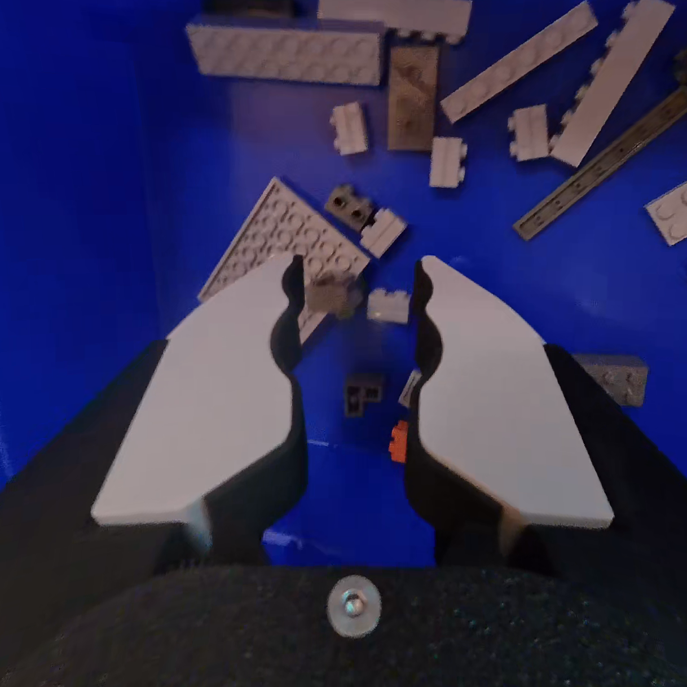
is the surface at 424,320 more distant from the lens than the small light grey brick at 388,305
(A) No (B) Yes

(A) No

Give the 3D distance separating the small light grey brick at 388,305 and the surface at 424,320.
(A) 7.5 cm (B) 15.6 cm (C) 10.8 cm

(A) 7.5 cm

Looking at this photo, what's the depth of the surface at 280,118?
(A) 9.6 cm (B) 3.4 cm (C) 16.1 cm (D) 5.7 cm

(C) 16.1 cm

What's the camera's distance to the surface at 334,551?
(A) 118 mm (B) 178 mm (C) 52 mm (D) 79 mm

(B) 178 mm

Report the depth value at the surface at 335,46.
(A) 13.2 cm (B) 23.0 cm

(A) 13.2 cm

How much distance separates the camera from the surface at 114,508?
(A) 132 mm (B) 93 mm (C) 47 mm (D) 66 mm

(D) 66 mm

